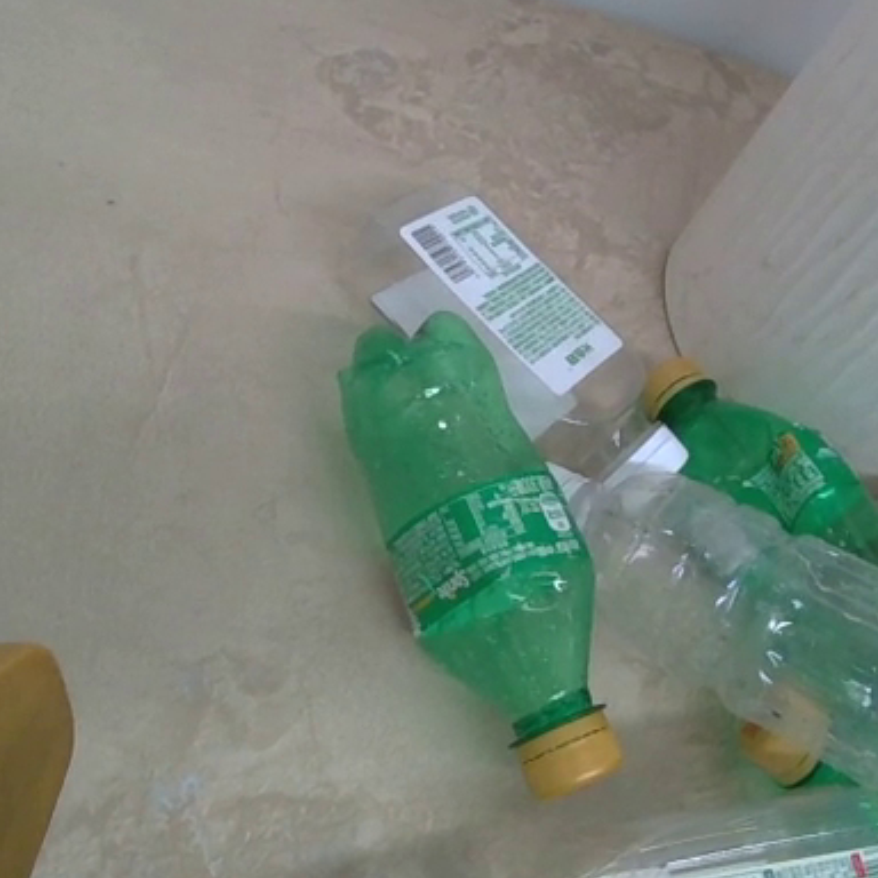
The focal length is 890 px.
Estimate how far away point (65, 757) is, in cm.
9.7
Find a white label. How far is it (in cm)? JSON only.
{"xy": [465, 243], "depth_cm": 36.8}
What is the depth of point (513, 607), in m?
0.267
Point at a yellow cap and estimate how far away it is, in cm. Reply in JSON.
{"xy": [577, 755], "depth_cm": 25.9}
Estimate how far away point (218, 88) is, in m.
0.419
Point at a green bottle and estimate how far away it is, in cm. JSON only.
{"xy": [485, 545], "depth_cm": 26.9}
